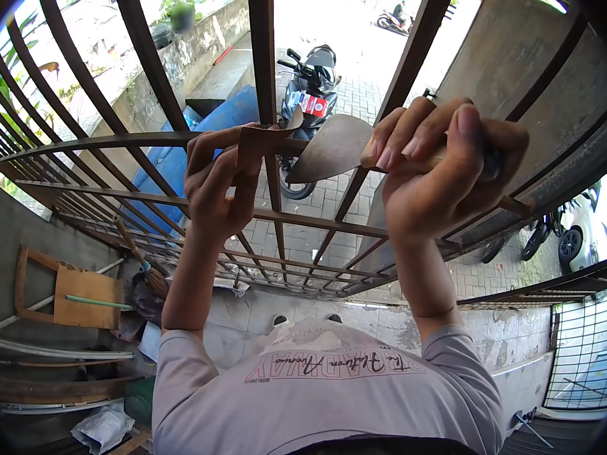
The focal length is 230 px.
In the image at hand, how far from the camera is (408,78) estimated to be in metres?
0.139

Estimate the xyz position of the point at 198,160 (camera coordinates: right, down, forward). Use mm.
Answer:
(-103, -66, 207)

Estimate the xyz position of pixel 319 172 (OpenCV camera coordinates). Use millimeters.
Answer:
(14, -48, 200)

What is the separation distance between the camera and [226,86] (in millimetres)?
1906

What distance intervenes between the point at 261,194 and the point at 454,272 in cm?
186.4

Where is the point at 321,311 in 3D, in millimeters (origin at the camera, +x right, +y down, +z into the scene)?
(119, 547, 1447)

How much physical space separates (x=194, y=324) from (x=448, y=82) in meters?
1.235

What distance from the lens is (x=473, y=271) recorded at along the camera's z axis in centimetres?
177.7

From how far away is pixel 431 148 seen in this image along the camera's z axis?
0.122 metres

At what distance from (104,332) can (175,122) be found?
1713 millimetres

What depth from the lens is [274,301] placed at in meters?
1.453

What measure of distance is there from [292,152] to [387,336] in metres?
1.578

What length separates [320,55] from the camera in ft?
5.887

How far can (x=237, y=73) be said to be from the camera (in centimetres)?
197.7

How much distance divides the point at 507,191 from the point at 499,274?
2383 mm

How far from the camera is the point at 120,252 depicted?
1.339 metres

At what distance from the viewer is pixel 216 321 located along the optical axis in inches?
52.79
